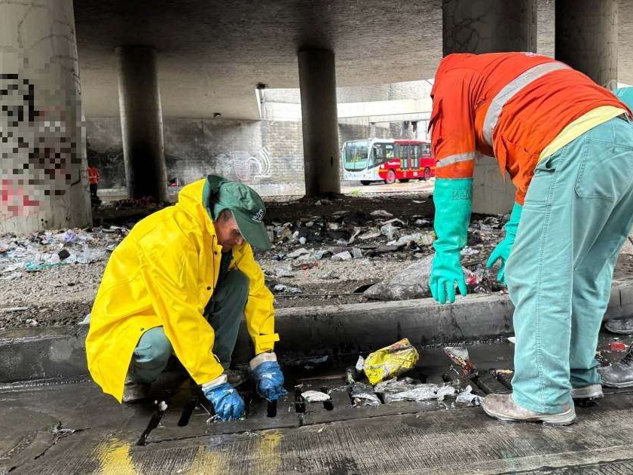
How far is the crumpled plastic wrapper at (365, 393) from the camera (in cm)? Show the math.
Edges: (349, 396), (379, 398)
Real size ≈ 15.0 cm
Apparent size = √((379 − 349)² + (398 − 396)²) = 30 px
Focal length ≈ 540 px
Distance = focal length × real size / apparent size = 540 × 15.0 / 30 = 270.0 cm
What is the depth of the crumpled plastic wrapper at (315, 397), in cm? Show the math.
Edges: (301, 396), (330, 395)
Real size ≈ 14.2 cm
Apparent size = √((330 − 301)² + (396 − 395)²) = 29 px
Distance = focal length × real size / apparent size = 540 × 14.2 / 29 = 264.4 cm
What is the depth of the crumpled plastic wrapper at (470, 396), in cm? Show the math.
Edges: (455, 398), (482, 398)
Real size ≈ 13.1 cm
Apparent size = 482 − 455 = 27 px
Distance = focal length × real size / apparent size = 540 × 13.1 / 27 = 262.0 cm
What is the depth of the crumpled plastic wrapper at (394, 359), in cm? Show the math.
Edges: (364, 373), (417, 350)
Real size ≈ 31.3 cm
Apparent size = √((417 − 364)² + (373 − 350)²) = 58 px
Distance = focal length × real size / apparent size = 540 × 31.3 / 58 = 291.4 cm
